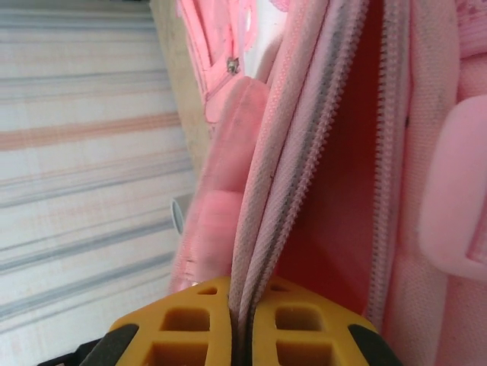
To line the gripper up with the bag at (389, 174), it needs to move 0.038 metres to the right.
